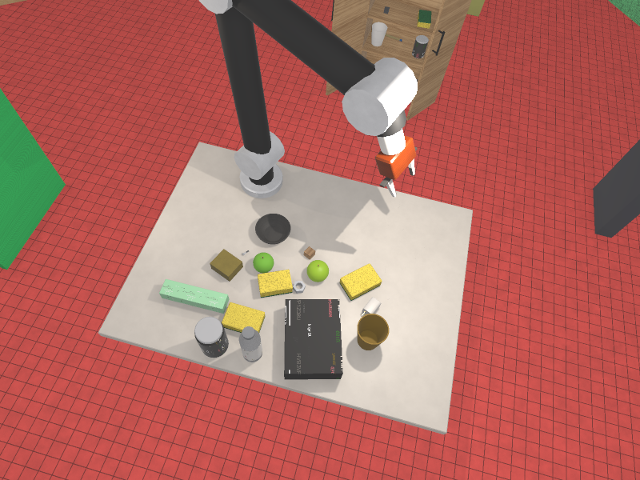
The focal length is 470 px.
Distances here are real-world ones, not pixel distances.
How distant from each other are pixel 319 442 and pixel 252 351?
91.4 centimetres

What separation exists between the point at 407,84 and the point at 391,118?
7.9 centimetres

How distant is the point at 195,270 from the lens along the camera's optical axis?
4.548 ft

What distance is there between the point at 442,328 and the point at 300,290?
0.421 m

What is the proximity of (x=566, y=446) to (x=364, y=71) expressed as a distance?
6.026 ft

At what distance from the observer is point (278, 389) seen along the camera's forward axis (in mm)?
1994

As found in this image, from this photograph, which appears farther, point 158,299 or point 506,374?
point 506,374

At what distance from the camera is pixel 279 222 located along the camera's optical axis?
1.473 meters

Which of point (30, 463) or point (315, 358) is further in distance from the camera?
point (30, 463)

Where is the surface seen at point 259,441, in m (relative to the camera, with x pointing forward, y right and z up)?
(1.887, -0.243, -0.811)

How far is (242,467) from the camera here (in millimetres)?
1836

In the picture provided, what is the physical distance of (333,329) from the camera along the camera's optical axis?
125.9 cm

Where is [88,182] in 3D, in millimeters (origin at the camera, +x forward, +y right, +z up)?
(2463, -1218, 305)

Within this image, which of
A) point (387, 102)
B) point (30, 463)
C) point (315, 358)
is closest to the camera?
point (387, 102)

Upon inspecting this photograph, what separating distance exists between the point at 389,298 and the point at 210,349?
0.530 meters

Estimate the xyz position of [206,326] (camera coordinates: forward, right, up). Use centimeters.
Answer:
(117.1, -28.3, -21.7)

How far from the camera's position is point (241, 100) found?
1.221 meters

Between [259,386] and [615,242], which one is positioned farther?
[615,242]

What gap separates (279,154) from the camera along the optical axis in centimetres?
143.9

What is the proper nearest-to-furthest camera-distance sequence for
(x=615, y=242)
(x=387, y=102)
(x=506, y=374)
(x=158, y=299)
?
(x=387, y=102) → (x=158, y=299) → (x=506, y=374) → (x=615, y=242)

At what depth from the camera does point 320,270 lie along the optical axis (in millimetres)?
1347

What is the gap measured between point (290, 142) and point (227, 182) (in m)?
1.194

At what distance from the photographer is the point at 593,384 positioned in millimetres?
2088
